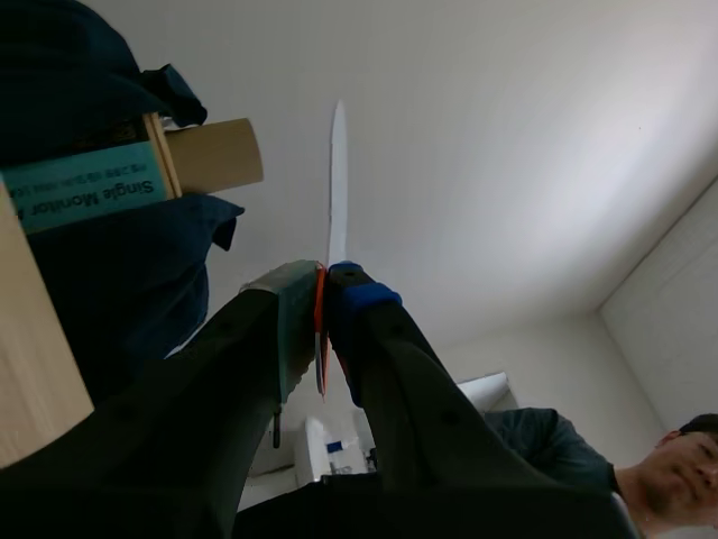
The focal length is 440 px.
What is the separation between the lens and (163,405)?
63 mm

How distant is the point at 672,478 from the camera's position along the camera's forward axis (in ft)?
2.727

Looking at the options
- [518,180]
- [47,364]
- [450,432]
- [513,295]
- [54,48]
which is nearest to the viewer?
[450,432]

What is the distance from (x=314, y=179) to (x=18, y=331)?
83.1cm

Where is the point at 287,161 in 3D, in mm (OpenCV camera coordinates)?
(-186, -251, 1040)

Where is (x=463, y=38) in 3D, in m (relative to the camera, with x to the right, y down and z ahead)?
(0.196, -0.458, 0.873)

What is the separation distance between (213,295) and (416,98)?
0.914 metres

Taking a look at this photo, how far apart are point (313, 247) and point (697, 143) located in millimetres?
1234

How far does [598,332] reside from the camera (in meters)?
2.411

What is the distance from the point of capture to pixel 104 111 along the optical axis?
423mm

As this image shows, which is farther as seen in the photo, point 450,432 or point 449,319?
point 449,319

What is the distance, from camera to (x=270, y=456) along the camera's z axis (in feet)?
7.390

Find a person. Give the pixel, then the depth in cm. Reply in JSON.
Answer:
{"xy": [663, 471], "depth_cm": 84.9}

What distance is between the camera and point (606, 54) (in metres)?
0.980

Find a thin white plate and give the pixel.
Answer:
[336,167]

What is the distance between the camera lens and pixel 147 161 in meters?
0.459

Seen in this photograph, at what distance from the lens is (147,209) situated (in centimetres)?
44.7

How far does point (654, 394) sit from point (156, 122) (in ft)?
8.573
